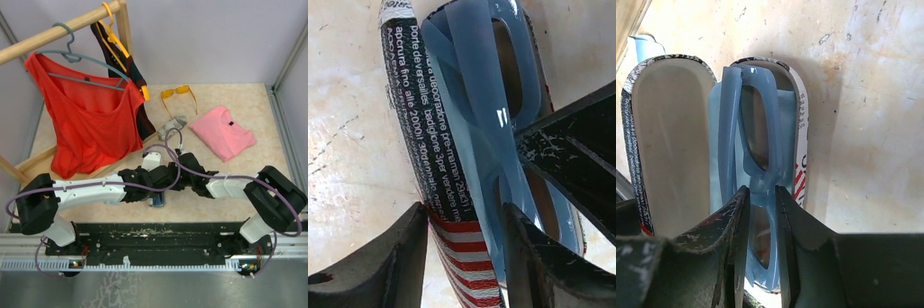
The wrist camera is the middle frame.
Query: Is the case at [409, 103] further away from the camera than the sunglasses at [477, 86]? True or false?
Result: false
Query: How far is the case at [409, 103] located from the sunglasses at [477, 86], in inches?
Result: approx. 1.9 inches
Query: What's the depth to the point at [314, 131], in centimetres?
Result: approx. 20.3 centimetres
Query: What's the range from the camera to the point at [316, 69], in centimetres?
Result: approx. 19.7 centimetres
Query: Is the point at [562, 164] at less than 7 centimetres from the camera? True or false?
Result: false
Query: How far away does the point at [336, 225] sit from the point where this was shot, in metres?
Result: approx. 0.212 metres
